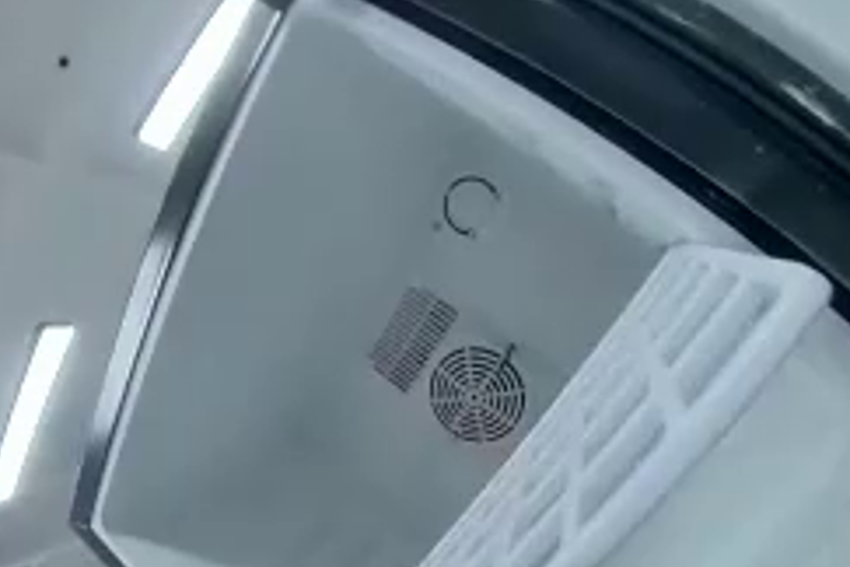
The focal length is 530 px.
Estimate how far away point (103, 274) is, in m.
3.40
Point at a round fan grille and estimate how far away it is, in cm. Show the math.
Location: (484, 393)
Edge pixels: (428, 393), (526, 393)
Apparent size = 526 - 428 = 98 px
True size: about 8.3 cm
Depth = focal length * true size / apparent size = 530 * 8.3 / 98 = 44.9 cm
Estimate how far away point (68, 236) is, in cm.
293.4
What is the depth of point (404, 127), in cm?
32.2
